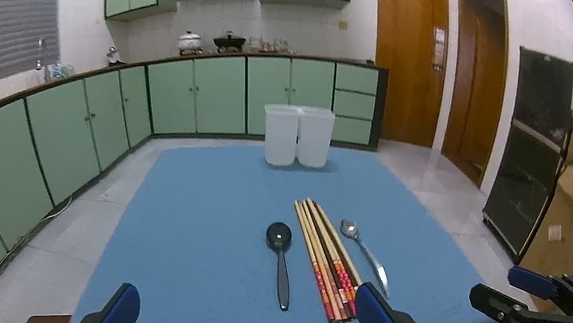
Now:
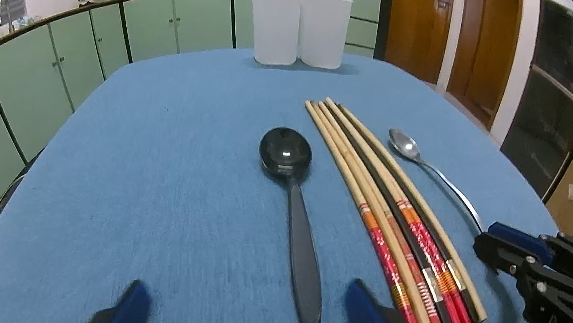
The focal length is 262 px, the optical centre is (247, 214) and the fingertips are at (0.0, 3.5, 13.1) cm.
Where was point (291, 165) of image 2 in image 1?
[281, 242]
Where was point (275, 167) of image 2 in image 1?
[273, 243]
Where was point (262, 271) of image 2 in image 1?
[260, 287]
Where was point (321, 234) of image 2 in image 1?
[292, 274]
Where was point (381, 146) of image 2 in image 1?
[333, 229]
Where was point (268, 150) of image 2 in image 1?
[270, 234]
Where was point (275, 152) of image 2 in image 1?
[273, 235]
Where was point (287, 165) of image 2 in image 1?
[279, 242]
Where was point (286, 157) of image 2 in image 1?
[279, 238]
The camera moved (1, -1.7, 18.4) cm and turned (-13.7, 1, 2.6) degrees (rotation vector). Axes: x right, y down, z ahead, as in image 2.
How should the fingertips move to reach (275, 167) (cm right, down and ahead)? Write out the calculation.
In image 1: (273, 243)
Lens distortion: small
Without the rotation = (273, 243) rotated by (13.7, -1, -2.6) degrees = (268, 179)
Parallax in y = 179 - 167 = 12 px
Pixels from centre = 179 - 214 = -35 px
Depth = (focal length · move down - pixels from centre · move ahead) / parallax = (262 · (-1.7) - (-35) · 18.4) / 12 = (-445.4 - (-644)) / 12 = 198.6 / 12 = 16.6 cm
Right of the camera = (x - centre x) · depth / focal length = (275 - 247) · 16.6 / 262 = 1.8 cm
Down from the camera = (y - centre y) · depth / focal length = (167 - 214) · 16.6 / 262 = -3.0 cm
From the fingertips = (right, down, depth) - fingertips = (1.8, -3.0, 16.6) - (0.0, 3.5, 13.1) = (1.8, -6.5, 3.5) cm
Is that point where the fingertips would close? no
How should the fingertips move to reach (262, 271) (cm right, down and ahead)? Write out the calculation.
In image 1: (260, 287)
Lens distortion: small
Without the rotation = (260, 287) rotated by (13.7, -1, -2.6) degrees = (257, 222)
Parallax in y = 222 - 271 = -49 px
Pixels from centre = 222 - 214 = 8 px
Depth = (focal length · move down - pixels from centre · move ahead) / parallax = (262 · (-1.7) - 8 · 18.4) / (-49) = (-445.4 - 147.2) / (-49) = -592.6 / (-49) = 12.1 cm
Right of the camera = (x - centre x) · depth / focal length = (262 - 247) · 12.1 / 262 = 0.7 cm
Down from the camera = (y - centre y) · depth / focal length = (271 - 214) · 12.1 / 262 = 2.6 cm
From the fingertips = (right, down, depth) - fingertips = (0.7, 2.6, 12.1) - (0.0, 3.5, 13.1) = (0.7, -0.9, -1.0) cm
Is that point where the fingertips would close? maybe
